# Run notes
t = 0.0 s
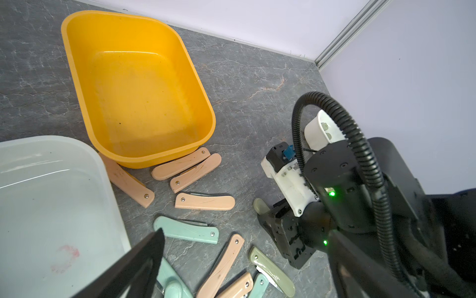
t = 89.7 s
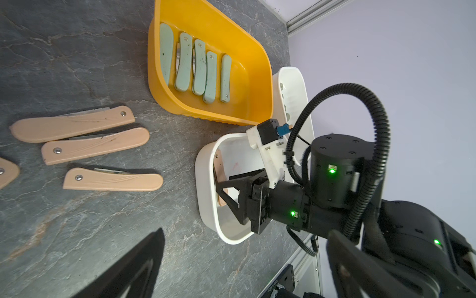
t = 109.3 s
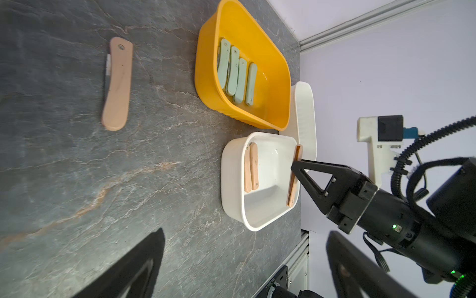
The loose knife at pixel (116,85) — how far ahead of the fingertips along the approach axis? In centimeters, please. 13.3 centimetres
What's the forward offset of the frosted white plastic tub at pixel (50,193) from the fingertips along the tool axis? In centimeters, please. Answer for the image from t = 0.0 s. 9.9 centimetres
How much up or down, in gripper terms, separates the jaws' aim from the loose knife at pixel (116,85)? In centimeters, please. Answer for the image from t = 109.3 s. 6.1 centimetres up
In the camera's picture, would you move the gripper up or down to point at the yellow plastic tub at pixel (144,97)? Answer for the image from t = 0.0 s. up
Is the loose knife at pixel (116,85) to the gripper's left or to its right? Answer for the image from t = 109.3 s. left
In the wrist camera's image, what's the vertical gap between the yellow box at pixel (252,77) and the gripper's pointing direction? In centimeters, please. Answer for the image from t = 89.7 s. 4.7 centimetres up
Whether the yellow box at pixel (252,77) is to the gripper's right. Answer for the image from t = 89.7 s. yes
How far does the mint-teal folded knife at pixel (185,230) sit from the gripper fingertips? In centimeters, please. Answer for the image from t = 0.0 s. 18.6 centimetres
